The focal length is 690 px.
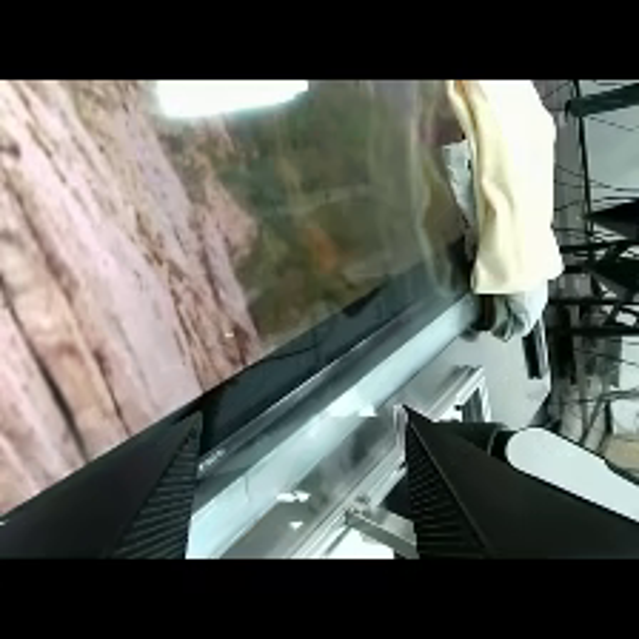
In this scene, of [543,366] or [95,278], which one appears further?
[543,366]

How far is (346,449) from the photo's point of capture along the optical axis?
652 mm

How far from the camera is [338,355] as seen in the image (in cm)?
67.3

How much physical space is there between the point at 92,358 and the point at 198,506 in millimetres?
136

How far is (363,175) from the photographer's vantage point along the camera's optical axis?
0.70 meters

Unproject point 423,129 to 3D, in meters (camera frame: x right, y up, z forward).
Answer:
(0.148, 0.236, 0.805)

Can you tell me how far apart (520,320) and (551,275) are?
3.58 inches

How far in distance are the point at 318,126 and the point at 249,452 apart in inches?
11.82

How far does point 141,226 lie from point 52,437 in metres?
0.15

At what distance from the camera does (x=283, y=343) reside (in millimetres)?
601

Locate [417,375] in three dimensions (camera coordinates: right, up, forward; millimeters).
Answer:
(136, -51, 776)

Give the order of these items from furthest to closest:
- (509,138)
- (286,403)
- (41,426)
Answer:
(509,138)
(286,403)
(41,426)

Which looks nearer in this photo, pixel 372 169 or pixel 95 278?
pixel 95 278

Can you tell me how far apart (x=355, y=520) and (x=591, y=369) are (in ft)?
10.68

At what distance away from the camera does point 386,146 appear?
0.73 metres

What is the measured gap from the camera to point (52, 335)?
0.40 meters

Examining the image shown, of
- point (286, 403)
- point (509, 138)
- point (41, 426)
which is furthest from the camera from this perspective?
point (509, 138)

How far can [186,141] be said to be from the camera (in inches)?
19.24

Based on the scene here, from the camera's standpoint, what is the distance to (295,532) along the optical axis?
581 mm

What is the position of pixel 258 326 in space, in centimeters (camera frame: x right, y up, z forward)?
(-3.3, 0.3, 56.9)

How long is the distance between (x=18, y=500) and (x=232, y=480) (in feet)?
0.56

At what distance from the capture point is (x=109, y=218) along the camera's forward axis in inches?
17.06

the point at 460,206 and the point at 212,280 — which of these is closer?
the point at 212,280
